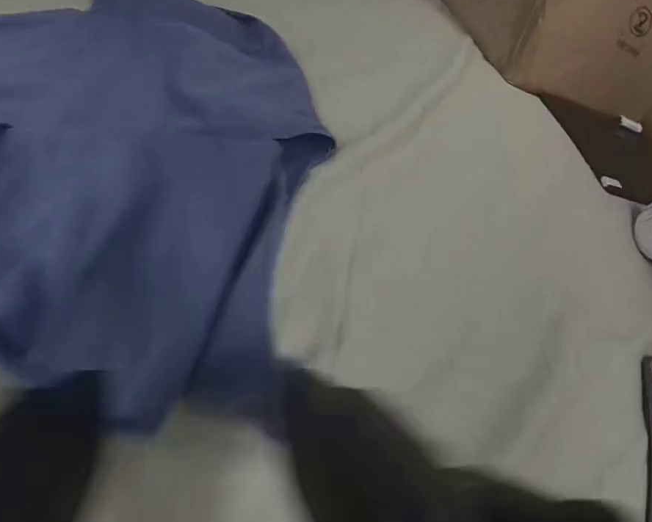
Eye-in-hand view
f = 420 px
Input: Depth of the spot at pixel (470, 236) from the viewer, in cm? Just the number.
Output: 27.3
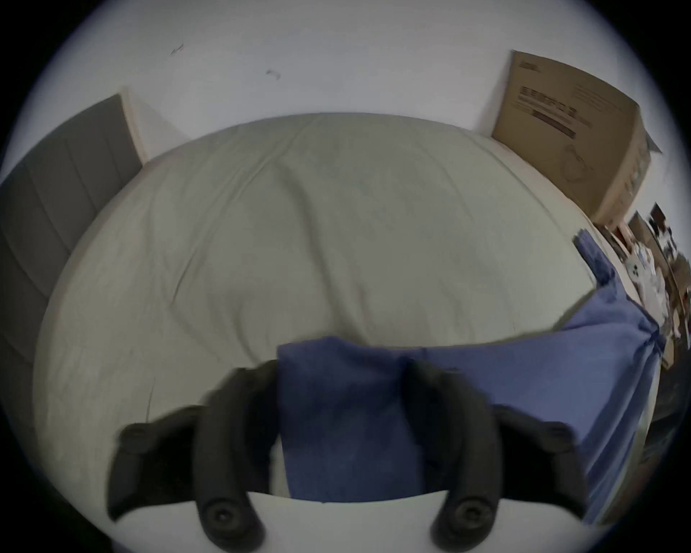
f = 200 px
Input: Depth of the spot at pixel (442, 183) from the viewer, in cm? Just the number.
Output: 25.2
